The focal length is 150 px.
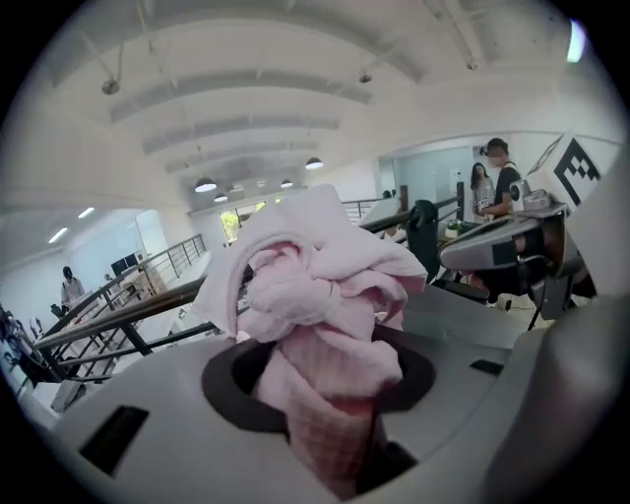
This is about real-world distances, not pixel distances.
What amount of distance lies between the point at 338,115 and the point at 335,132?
785mm

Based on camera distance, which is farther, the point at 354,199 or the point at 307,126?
the point at 354,199

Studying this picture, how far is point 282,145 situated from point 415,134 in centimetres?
422.2

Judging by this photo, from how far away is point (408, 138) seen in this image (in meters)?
2.772

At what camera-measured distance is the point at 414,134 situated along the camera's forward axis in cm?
258.9

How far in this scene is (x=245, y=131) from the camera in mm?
3164

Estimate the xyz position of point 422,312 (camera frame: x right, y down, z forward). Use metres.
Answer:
(0.436, 0.263, 0.517)

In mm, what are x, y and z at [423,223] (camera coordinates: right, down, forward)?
(679, -163, 832)

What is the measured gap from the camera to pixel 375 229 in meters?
0.968

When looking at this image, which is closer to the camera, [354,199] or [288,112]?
[288,112]

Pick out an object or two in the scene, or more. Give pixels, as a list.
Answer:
- cloth (315,267)

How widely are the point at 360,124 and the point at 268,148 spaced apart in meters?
3.121

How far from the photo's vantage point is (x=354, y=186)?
4.802 m

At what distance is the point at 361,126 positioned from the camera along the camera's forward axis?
11.766 feet

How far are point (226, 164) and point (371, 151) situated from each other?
4.986 meters

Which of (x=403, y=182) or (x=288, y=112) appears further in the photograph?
(x=403, y=182)

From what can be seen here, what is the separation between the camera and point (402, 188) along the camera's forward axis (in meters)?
3.326

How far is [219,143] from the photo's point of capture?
10.775 ft
